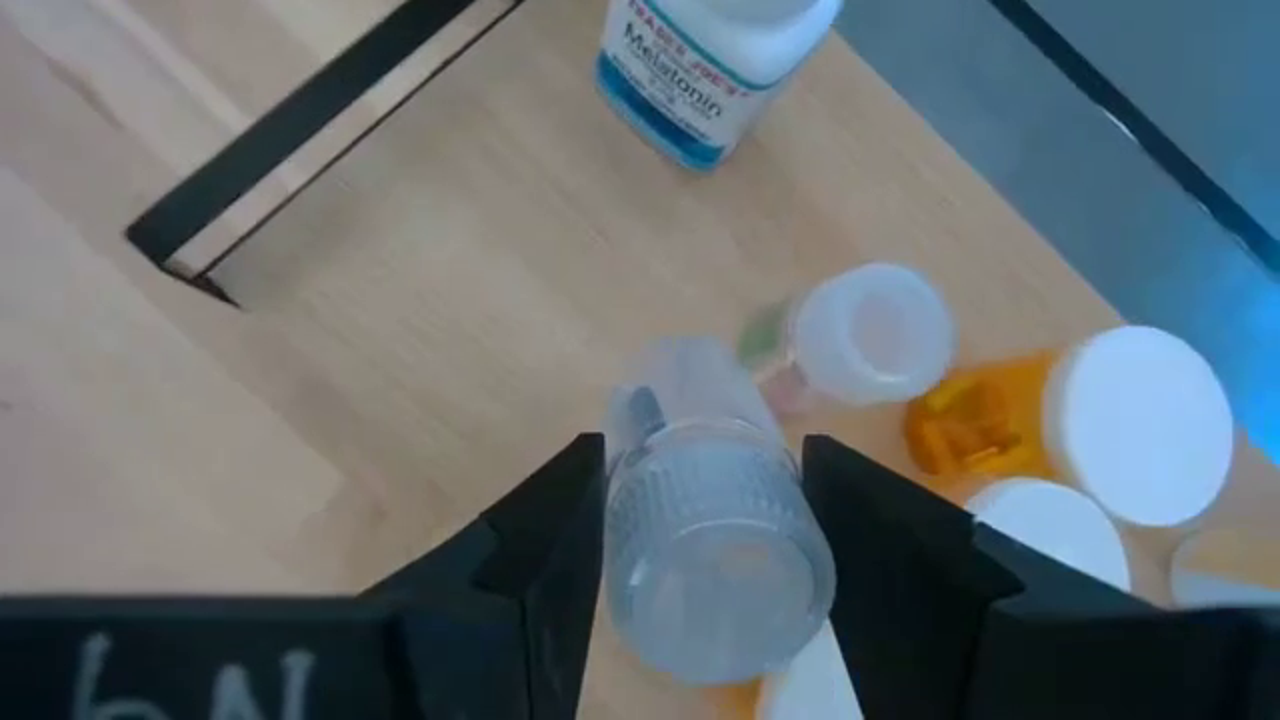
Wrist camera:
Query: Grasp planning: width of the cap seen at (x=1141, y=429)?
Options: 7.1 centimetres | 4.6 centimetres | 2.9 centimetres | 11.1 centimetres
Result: 4.6 centimetres
